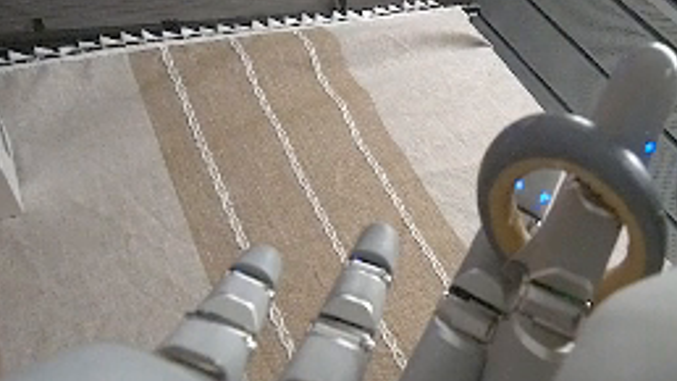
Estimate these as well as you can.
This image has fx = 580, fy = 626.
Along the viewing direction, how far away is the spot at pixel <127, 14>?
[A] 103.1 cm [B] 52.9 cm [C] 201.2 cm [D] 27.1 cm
C

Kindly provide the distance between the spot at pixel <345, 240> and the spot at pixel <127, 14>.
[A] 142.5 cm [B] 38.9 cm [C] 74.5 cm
A

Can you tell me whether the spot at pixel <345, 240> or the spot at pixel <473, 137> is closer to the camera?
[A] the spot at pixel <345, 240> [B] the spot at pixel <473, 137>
A

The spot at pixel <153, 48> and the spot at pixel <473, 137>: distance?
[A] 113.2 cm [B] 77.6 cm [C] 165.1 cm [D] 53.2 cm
D

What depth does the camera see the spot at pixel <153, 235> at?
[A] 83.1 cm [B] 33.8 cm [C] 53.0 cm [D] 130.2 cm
A

